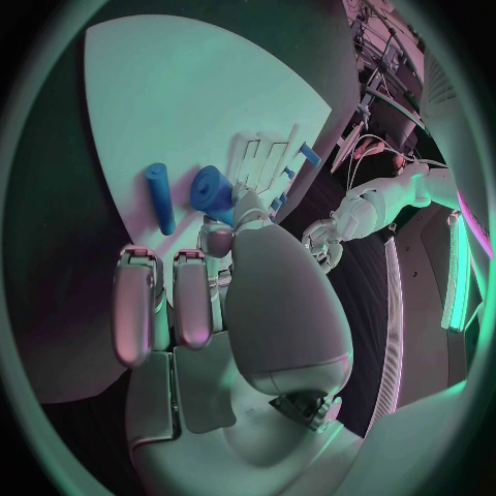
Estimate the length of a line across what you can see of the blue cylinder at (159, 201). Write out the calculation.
Actual size ≈ 4.9 cm
Edge pixels: (154, 163), (165, 235)
Size in the image = √((165 - 154)² + (235 - 163)²) = 73 px
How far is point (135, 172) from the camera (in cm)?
6.8
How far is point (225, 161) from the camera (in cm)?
12.9
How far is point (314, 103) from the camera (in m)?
0.165
